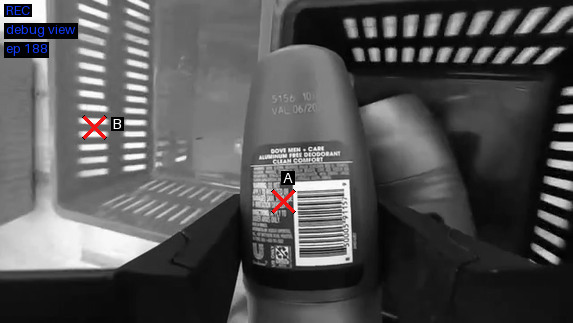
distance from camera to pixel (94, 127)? ~16.1 centimeters.
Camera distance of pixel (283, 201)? ~7.8 centimeters.
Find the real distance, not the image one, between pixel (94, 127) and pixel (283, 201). ~13.8 centimeters.
